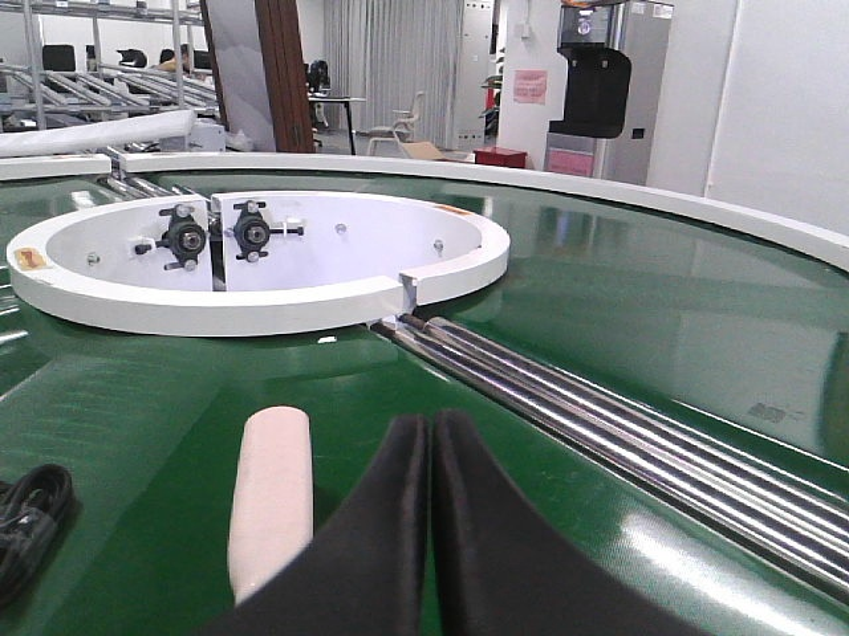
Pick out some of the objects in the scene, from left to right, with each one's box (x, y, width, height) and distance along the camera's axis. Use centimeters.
1. black cable bundle: [0, 464, 73, 143]; 36.6 cm
2. white rolled tube: [0, 110, 196, 48]; 189.4 cm
3. black metal clamp: [134, 204, 73, 68]; 104.4 cm
4. white rolled tube: [228, 407, 85, 197]; 31.4 cm
5. black metal clamp: [232, 200, 72, 62]; 112.3 cm
6. metal rod: [379, 319, 470, 283]; 43.8 cm

